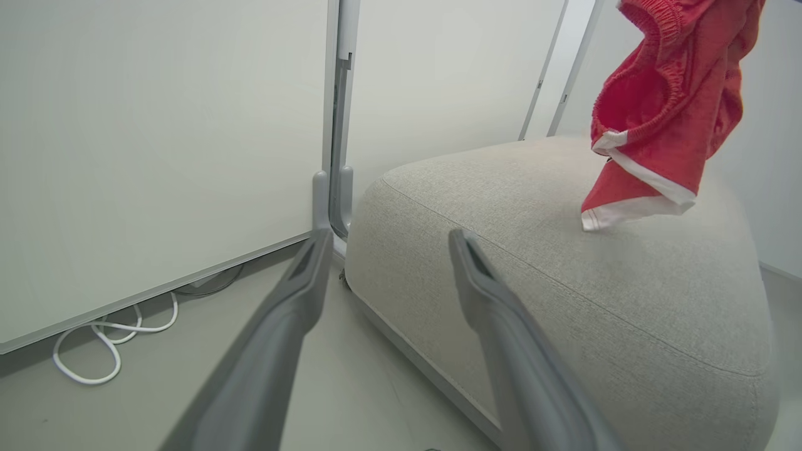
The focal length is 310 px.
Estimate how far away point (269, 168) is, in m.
0.627
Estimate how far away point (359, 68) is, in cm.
68.2
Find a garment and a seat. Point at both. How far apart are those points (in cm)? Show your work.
Garment: pixel (666, 108), depth ≈ 28.0 cm
Seat: pixel (641, 293), depth ≈ 29.9 cm
Gap in the image plane ≈ 18.0 cm
Depth gap = 29.9 − 28.0 = 1.9 cm
Total distance = √(gap in the image plane² + depth gap²) = √(18.0² + 1.9²) = 18.1 cm
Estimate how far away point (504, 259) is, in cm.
35.7
